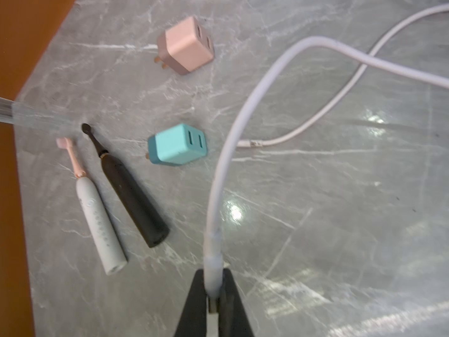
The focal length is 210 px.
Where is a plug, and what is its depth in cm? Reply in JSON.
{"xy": [186, 50], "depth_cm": 20.7}
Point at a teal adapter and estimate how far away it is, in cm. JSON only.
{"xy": [177, 145], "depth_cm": 19.1}
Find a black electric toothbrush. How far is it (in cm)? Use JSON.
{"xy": [150, 224], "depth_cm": 22.8}
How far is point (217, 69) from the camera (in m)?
0.23
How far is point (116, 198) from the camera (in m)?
0.28
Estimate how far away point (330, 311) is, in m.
0.15
